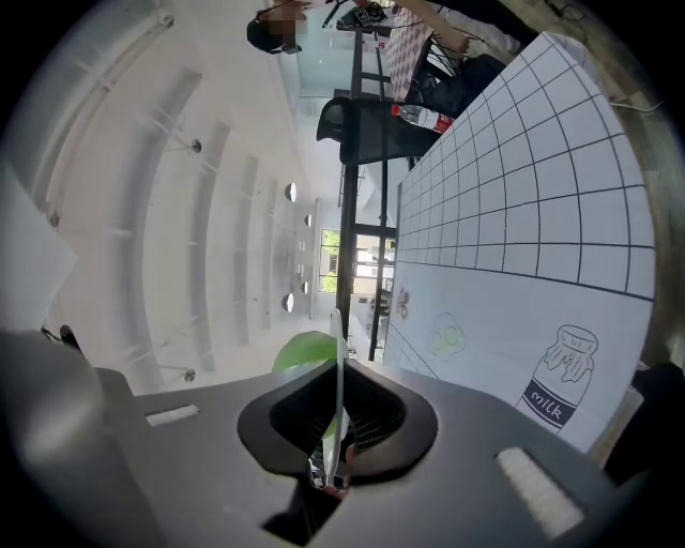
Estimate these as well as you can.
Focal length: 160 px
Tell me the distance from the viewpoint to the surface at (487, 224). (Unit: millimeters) 252 mm.
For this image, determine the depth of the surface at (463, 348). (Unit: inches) 12 in.
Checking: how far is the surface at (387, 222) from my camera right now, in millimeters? 878 mm.
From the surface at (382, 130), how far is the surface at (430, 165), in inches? 16 in.
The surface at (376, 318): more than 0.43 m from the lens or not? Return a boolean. True
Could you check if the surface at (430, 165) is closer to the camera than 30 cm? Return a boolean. False
